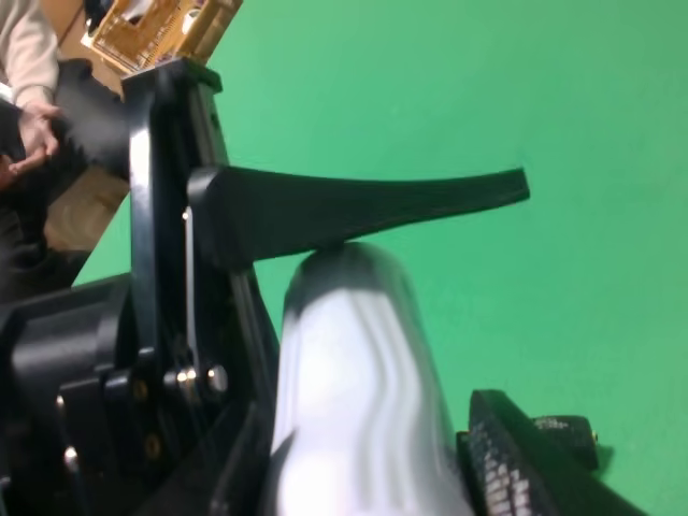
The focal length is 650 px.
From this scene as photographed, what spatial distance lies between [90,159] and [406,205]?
131.7 cm

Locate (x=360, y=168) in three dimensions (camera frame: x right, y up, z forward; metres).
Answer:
(0.014, 0.067, 0.472)

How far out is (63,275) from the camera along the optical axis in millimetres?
1279

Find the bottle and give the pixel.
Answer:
[356, 398]

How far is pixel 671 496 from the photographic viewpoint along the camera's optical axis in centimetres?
26.7

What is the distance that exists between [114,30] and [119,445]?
1.516m

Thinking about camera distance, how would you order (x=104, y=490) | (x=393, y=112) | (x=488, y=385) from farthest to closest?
(x=393, y=112), (x=488, y=385), (x=104, y=490)

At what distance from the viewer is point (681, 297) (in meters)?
0.297

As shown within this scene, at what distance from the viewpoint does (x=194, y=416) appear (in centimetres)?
13.9

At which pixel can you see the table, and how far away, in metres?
(516, 86), 0.409 metres

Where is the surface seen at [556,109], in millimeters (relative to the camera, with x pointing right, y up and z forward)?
(126, 89, 383)

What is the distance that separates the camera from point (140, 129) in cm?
15.0

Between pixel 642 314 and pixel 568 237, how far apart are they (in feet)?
0.192

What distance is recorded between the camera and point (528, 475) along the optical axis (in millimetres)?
86

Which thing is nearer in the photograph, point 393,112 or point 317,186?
point 317,186

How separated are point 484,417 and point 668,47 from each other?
0.325 metres

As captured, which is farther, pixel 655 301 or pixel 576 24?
pixel 576 24

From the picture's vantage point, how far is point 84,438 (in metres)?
0.130

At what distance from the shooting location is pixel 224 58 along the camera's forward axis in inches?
26.50
